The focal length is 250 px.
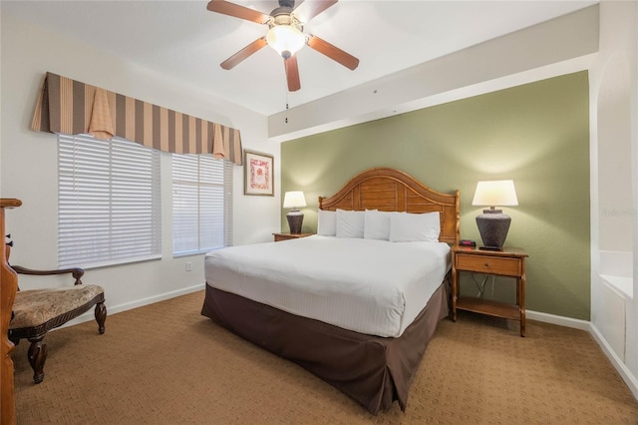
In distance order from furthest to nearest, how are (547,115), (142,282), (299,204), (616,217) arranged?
(299,204) > (142,282) > (547,115) > (616,217)

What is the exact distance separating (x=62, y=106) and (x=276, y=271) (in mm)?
2610

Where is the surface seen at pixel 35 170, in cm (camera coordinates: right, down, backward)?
(-263, -39, -236)

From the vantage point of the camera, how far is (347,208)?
13.1 ft

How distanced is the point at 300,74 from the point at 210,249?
2794 mm

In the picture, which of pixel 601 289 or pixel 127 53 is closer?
pixel 601 289

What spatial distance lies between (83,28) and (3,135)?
1.20 metres

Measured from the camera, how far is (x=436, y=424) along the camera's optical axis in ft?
4.44

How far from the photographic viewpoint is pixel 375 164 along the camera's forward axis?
379 centimetres

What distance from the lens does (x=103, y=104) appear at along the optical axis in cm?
267

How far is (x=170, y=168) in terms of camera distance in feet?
11.1

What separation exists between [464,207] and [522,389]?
1922 millimetres

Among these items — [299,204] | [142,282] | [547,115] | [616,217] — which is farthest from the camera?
[299,204]

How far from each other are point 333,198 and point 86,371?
3.32 metres

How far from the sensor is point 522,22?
2.37 m

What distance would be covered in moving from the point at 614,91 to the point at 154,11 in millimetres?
3916

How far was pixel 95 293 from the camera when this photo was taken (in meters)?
2.24

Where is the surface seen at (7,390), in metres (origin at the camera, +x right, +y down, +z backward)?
(-1.43, 0.82, -1.17)

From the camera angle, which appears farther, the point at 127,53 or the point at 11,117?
the point at 127,53

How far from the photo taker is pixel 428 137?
3.31 m

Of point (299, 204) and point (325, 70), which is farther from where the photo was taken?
point (299, 204)

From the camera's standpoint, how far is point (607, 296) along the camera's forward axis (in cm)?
200

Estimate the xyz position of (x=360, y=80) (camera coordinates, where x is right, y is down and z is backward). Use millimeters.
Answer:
(550, -1756, -3387)
